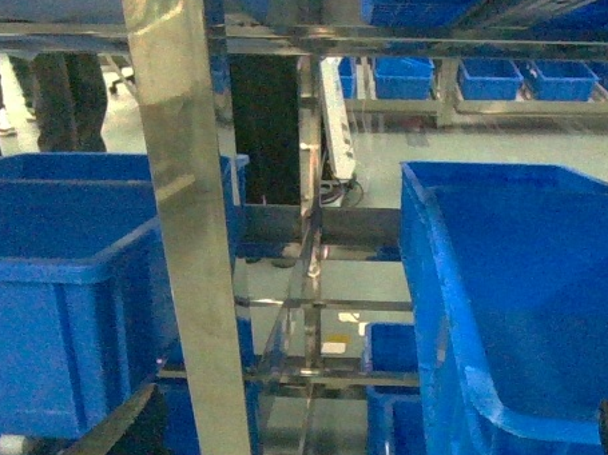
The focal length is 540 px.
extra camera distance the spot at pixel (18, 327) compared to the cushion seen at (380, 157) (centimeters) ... Not visible
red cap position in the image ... No red cap visible
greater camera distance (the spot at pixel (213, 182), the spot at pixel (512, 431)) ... spot at pixel (213, 182)
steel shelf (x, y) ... (191, 271)
